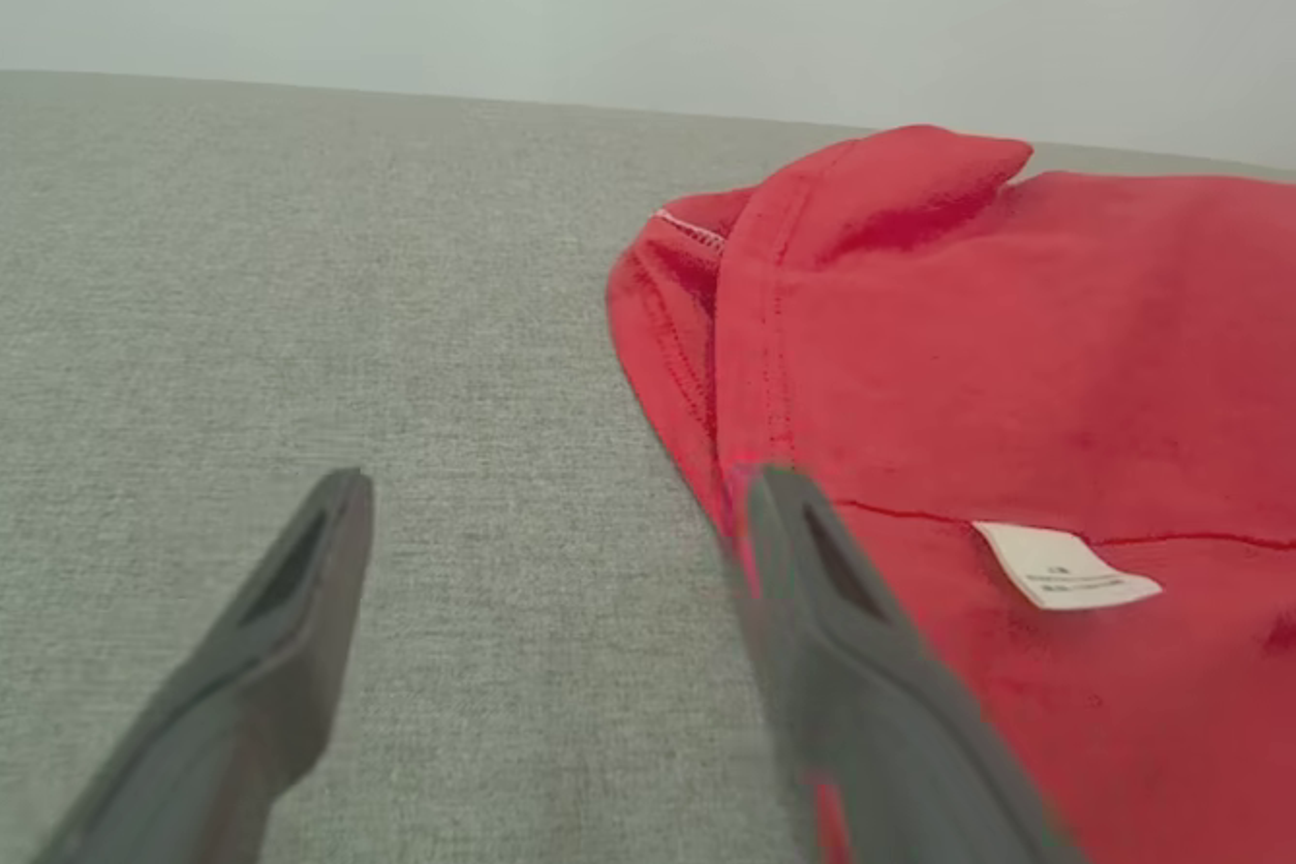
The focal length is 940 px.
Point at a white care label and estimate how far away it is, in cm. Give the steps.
Pixel: (1058, 570)
Opposite edges: (999, 563), (1155, 581)
Size in pixels = sqrt((1155 - 999)^2 + (581 - 563)^2) = 157 px
True size ≈ 3.4 cm
Depth = focal length * true size / size in pixels = 940 * 3.4 / 157 = 20.4 cm
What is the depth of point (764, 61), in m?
0.609
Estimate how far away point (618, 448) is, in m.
0.233
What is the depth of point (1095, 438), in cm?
23.5
